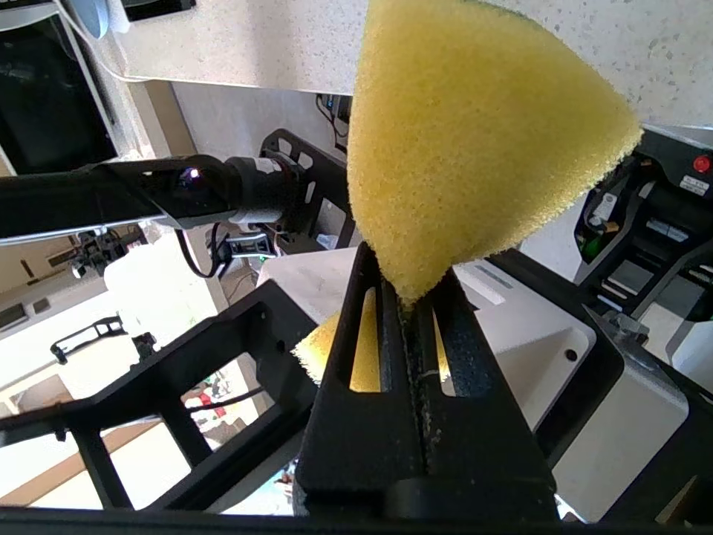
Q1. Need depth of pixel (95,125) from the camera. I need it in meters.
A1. Around 1.33 m.

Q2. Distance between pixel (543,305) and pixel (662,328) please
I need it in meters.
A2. Roughly 0.84 m in a straight line.

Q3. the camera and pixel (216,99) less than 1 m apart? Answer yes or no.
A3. No

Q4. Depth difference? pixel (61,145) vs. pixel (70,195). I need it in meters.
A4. I'd say 0.82 m.

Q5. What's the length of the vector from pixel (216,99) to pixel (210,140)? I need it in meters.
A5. Close to 0.31 m.

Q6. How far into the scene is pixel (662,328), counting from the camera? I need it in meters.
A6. Depth: 1.07 m.

